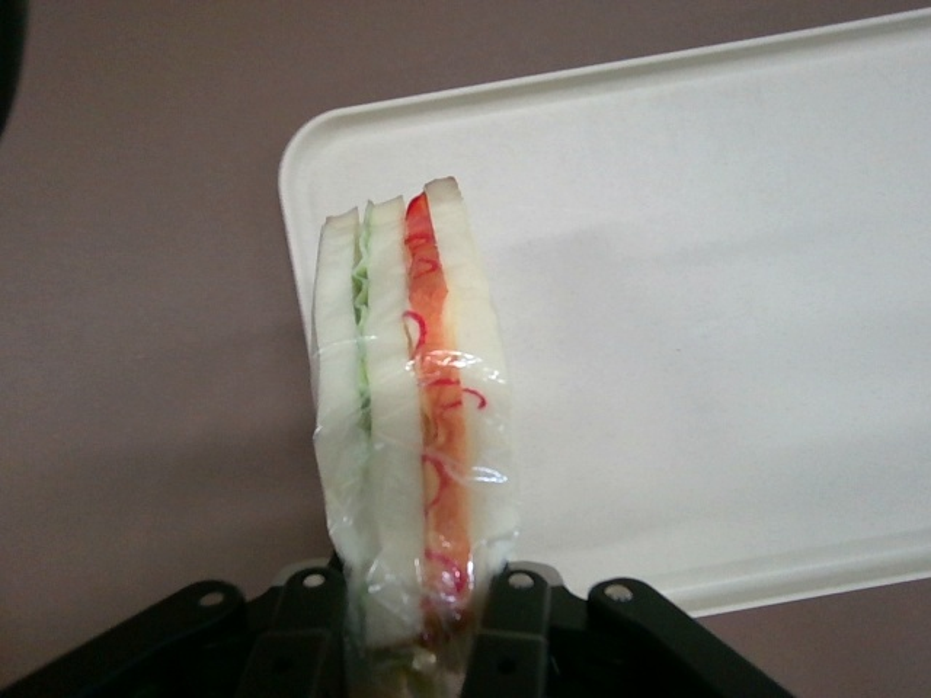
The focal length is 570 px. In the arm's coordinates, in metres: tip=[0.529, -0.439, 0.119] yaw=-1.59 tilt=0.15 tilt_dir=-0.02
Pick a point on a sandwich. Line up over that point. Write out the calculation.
Sandwich: pixel (415, 420)
Going straight down, the gripper lands at: (427, 537)
Error right in the image ≈ 0.000 m
Error up in the image ≈ 0.039 m
Image right, in the arm's axes = (cos(yaw), sin(yaw)) = (cos(-1.59), sin(-1.59)) = (-0.019, -1.000)
Image up, in the arm's axes = (-sin(yaw), cos(yaw)) = (1.000, -0.019)
Move = error right * image right + error up * image up = 0.000 * (-0.019, -1.000) + 0.039 * (1.000, -0.019) = (0.039, -0.001) m
Target = tip + move = (0.529, -0.439) + (0.039, -0.001) = (0.568, -0.440) m
Length of the move = sqrt(0.039^2 + (-0.001)^2) = 0.039 m
Lined up already (within 0.02 m)? 0.039 >= 0.02, so no
